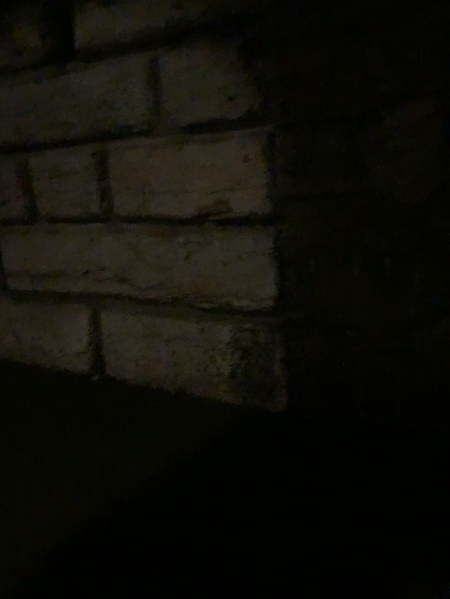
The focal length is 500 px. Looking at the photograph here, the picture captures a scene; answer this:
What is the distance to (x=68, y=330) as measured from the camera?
3.22 metres

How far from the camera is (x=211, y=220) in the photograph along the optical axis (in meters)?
2.52

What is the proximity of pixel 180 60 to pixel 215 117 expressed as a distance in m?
0.32

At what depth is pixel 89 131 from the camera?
278 cm

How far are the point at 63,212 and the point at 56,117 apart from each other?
55cm

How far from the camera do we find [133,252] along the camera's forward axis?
282 cm

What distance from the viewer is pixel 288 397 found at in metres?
2.59

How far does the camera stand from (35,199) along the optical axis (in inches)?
122

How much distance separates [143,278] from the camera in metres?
2.84

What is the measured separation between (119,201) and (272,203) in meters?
0.93

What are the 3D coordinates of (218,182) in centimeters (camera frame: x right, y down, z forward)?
(-3, -54, 244)

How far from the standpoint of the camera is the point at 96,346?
3.13 meters

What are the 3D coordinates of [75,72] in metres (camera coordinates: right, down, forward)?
(-0.82, -1.22, 2.75)

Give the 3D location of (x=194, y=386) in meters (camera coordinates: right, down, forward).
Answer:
(-0.16, 0.52, 2.79)

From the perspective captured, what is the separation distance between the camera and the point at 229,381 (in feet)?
8.79
